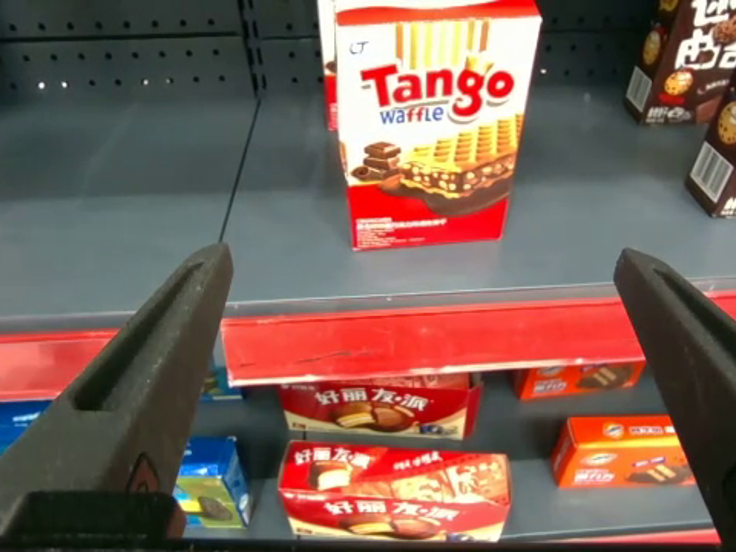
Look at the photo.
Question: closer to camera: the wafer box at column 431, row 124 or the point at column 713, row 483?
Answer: The point at column 713, row 483 is nearer the lens.

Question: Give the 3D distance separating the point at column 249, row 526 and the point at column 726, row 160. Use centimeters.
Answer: Straight line: 55.7 cm.

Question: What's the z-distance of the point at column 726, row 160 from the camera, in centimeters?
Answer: Roughly 30.3 cm.

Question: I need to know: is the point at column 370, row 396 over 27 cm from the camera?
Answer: yep

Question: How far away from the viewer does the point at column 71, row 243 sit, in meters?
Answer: About 0.330 m from the camera.

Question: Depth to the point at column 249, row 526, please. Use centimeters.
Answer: Roughly 55.0 cm.

